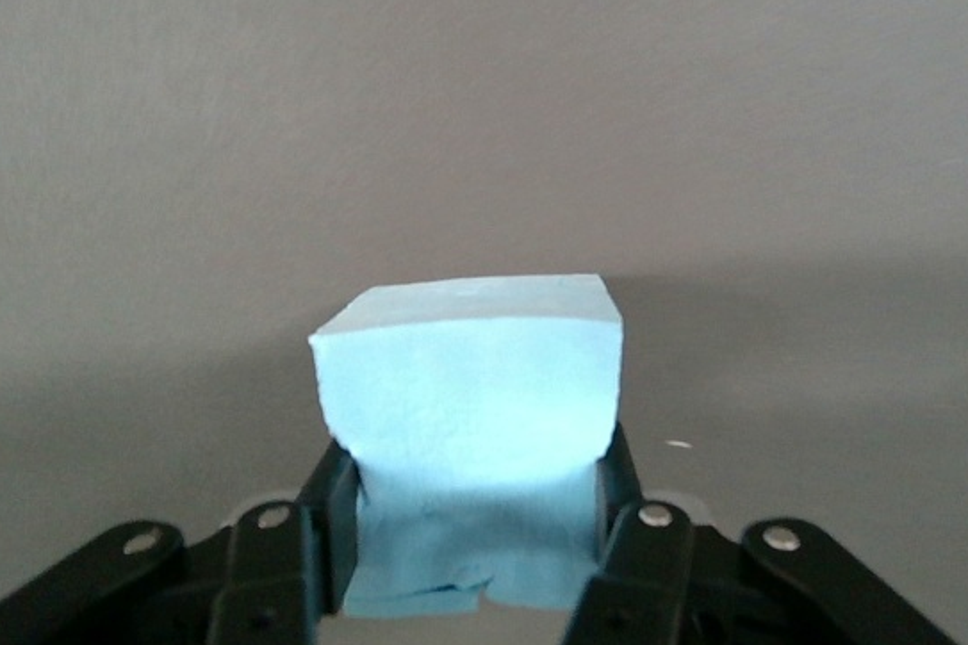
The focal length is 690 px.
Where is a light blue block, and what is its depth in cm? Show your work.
Pixel: (469, 391)
Endpoints: (350, 451), (610, 438)
Size in pixels = √((610 − 350)² + (451 − 438)²) = 260 px
Actual size ≈ 5.3 cm
Distance from the camera = focal length × actual size / size in pixels = 690 × 5.3 / 260 = 14.1 cm
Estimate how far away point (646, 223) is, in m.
0.220
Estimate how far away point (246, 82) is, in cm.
21.3
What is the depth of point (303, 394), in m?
0.222
